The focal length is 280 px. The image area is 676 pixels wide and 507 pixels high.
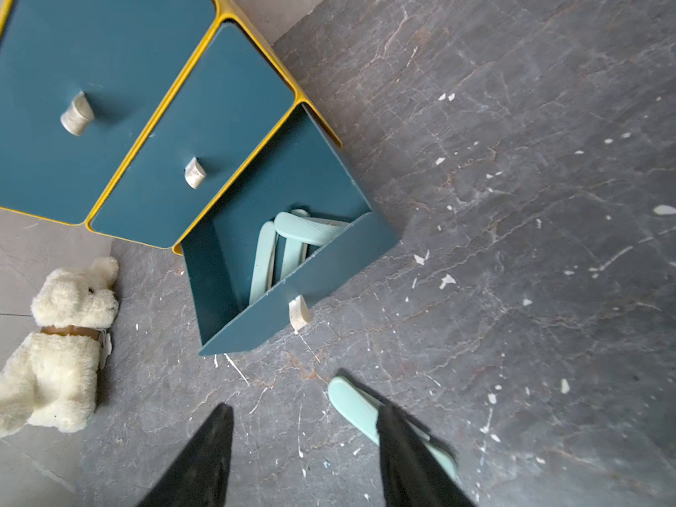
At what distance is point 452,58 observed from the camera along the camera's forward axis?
0.824 ft

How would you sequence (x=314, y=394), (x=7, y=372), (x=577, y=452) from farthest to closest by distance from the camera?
(x=7, y=372) → (x=314, y=394) → (x=577, y=452)

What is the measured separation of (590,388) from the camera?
0.171m

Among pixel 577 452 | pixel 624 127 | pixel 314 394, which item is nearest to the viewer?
pixel 577 452

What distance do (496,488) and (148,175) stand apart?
0.302 meters

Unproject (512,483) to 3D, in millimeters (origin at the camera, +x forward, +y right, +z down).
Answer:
(176, 100, 124)

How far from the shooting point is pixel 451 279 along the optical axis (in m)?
0.214

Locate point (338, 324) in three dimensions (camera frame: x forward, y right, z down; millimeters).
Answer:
(249, -2, 58)

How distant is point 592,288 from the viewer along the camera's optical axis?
0.179m

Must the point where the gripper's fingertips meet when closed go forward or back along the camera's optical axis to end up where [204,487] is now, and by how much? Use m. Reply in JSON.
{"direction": "back", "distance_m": 0.031}

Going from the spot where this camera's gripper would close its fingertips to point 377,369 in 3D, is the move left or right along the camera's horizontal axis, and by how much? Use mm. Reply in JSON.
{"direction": "right", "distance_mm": 39}

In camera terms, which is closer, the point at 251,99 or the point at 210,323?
the point at 251,99

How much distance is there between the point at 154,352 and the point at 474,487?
389mm

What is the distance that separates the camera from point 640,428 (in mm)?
160

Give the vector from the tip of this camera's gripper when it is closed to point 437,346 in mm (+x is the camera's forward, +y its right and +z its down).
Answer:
(115, 79, 10)

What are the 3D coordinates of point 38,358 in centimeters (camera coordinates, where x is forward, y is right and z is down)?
(36.1, -42.9, 14.1)

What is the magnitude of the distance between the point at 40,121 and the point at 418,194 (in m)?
0.256

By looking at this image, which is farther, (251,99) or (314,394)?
(314,394)

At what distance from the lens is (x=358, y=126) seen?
0.933 ft

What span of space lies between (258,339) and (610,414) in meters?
0.242

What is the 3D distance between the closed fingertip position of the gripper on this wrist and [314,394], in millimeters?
165

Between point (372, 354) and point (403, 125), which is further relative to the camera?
point (403, 125)

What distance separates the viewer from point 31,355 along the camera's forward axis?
358 millimetres

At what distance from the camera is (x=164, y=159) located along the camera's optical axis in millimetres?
200

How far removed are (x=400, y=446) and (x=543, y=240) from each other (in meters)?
0.172

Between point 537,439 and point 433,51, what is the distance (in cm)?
28.0

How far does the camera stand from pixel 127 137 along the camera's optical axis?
0.176m
